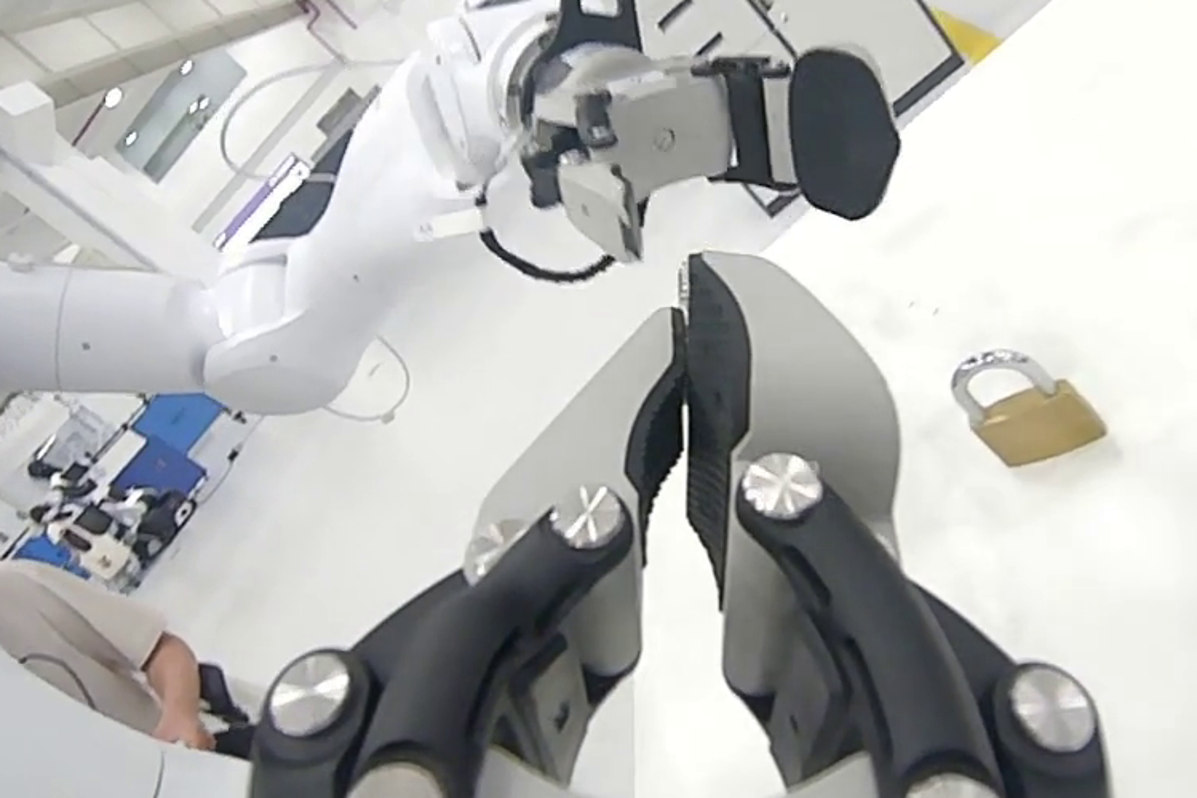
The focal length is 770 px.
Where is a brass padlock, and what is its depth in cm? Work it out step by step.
Position in the image: (1039, 422)
Edge pixels: (987, 444), (1052, 379)
Size in the image = √((1052 - 987)² + (444 - 379)²) = 92 px
Actual size ≈ 3.9 cm
Distance from the camera = focal length · actual size / size in the image = 770 · 3.9 / 92 = 32.6 cm
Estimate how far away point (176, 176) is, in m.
5.758
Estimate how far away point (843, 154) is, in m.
0.263
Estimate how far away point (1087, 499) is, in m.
0.295
